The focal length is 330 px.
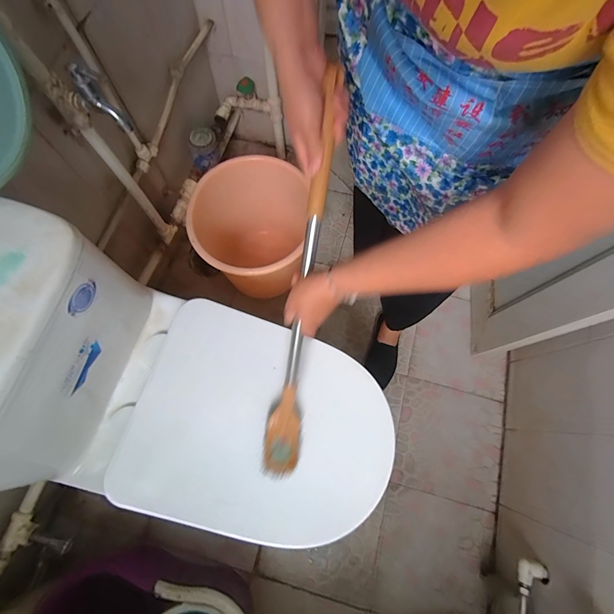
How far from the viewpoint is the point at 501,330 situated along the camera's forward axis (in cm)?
85.2

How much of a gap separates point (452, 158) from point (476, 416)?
80.0cm

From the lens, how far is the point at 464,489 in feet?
2.98

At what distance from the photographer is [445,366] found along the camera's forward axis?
3.327 feet

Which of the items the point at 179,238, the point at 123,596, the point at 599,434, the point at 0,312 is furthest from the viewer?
the point at 179,238

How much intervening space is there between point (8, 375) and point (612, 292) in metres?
0.88

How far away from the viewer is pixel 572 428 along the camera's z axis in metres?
0.74

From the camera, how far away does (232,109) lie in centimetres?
110.0

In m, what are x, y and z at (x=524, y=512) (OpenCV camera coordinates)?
(0.521, 0.493, 0.793)

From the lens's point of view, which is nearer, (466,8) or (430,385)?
(466,8)

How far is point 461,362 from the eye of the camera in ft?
3.33

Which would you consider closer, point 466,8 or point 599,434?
point 466,8

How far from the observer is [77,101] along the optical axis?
1.729 ft

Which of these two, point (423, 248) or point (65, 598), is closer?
point (423, 248)

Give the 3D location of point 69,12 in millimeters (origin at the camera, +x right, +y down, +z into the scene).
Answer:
(-396, -493, 552)

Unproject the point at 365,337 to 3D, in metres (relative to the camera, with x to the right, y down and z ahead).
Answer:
(0.184, 0.095, 1.034)

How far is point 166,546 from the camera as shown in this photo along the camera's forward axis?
2.819 feet

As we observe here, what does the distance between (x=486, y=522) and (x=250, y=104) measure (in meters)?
1.40

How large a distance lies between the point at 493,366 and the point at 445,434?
266 millimetres

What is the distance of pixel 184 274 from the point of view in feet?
3.67

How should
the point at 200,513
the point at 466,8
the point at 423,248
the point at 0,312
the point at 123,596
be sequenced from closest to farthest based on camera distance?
the point at 466,8 → the point at 423,248 → the point at 0,312 → the point at 200,513 → the point at 123,596

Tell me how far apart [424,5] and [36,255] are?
48.1 centimetres

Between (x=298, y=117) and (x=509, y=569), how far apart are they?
1.07 meters
